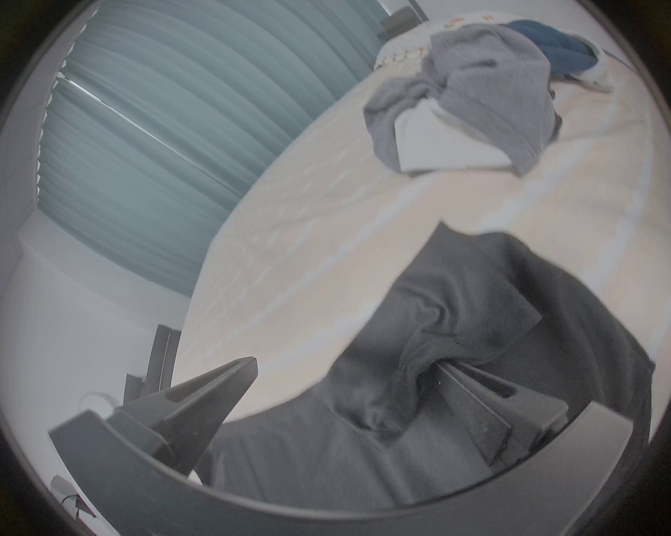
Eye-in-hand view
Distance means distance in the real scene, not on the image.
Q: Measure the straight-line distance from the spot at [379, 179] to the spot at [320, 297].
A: The distance is about 0.156 m.
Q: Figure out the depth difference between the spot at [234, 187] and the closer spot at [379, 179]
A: by 1.028 m
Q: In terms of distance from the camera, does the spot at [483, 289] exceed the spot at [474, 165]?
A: no
